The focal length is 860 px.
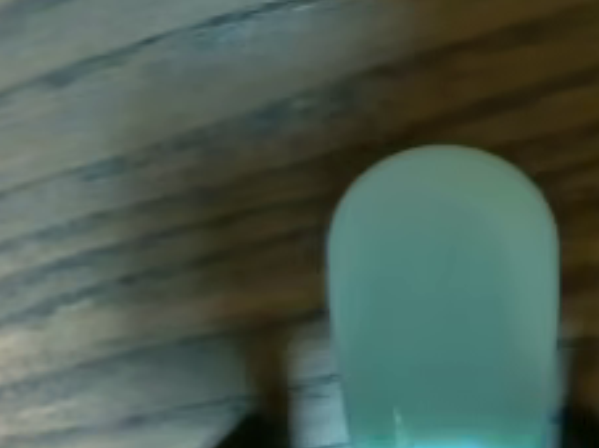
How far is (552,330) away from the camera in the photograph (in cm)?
8.2

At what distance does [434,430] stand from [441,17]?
3.8 cm

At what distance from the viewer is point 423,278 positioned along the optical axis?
80 millimetres

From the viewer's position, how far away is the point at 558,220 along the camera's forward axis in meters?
0.085

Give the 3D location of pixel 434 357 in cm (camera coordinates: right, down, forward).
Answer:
(1.3, 1.2, 7.9)

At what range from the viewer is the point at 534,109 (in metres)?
0.080

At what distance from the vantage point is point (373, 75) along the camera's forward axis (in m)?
0.081

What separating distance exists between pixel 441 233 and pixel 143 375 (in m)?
0.040

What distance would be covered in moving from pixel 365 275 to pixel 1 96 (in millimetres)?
40

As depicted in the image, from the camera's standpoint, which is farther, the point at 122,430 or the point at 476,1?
the point at 122,430

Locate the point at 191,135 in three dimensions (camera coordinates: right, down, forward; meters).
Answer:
(-0.010, -0.009, 0.087)

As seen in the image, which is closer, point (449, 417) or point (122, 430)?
point (449, 417)

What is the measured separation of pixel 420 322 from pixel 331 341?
0.058 feet

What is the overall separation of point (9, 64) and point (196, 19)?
0.77 inches

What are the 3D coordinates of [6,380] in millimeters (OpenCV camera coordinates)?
(-33, 18, 104)

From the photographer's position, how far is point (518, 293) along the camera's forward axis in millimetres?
79

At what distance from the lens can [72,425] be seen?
105mm

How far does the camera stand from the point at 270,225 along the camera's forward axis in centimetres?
9.0

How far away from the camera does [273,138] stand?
86 millimetres
